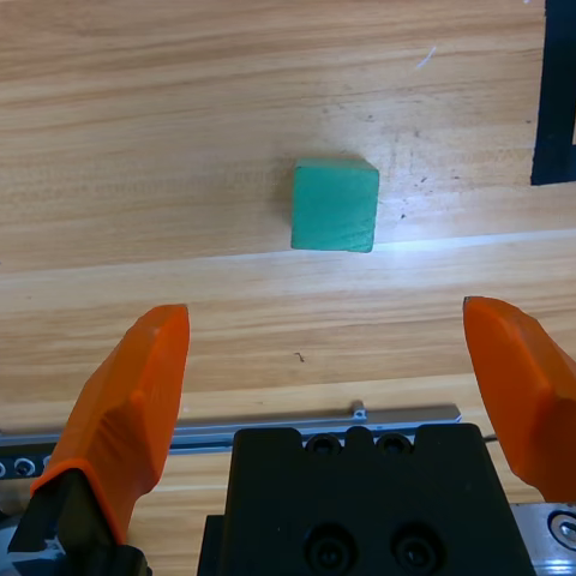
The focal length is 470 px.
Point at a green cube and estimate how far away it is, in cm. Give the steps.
Pixel: (335, 191)
Edge pixels: (292, 203), (375, 206)
Size in pixels = √((375 − 292)² + (206 − 203)²) = 83 px
True size ≈ 3.9 cm
Distance from the camera = focal length × true size ÷ size in pixels = 470 × 3.9 ÷ 83 = 22.1 cm
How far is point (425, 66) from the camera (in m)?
0.240
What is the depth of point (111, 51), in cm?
23.9
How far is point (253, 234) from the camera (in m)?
0.274
